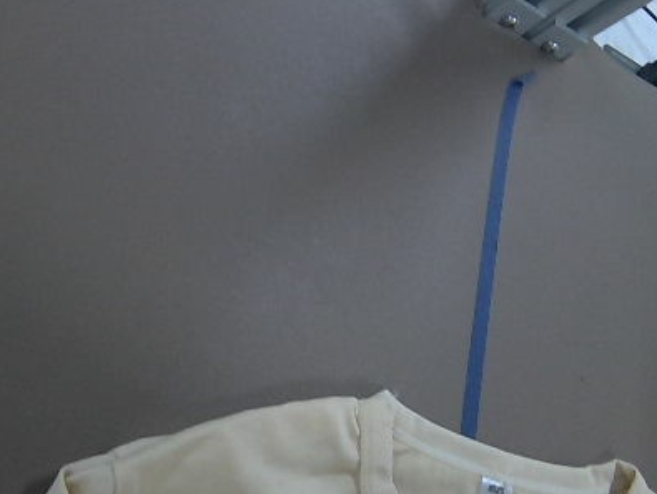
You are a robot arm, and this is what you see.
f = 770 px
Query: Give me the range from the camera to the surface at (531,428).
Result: That's 407 mm.
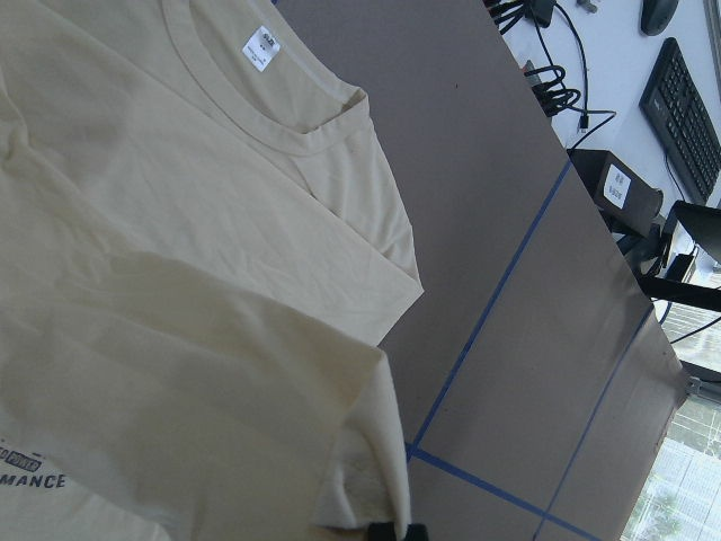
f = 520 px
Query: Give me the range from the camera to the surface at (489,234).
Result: That's 582 mm.
